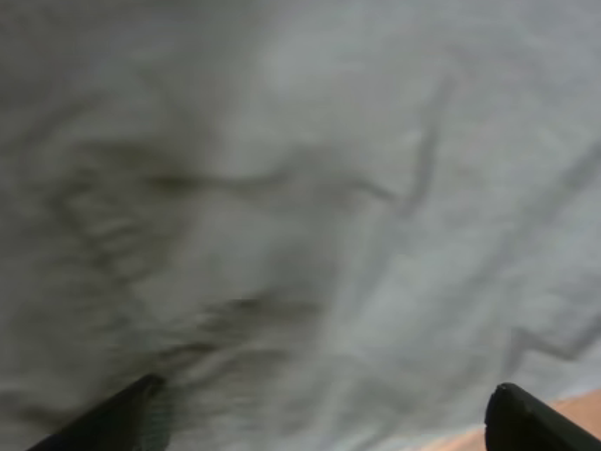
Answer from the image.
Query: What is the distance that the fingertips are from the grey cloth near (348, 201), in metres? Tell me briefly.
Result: The gap is 0.118 meters.
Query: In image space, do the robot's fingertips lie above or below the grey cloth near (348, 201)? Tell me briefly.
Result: The robot's fingertips appear below the grey cloth near (348, 201) in the image.
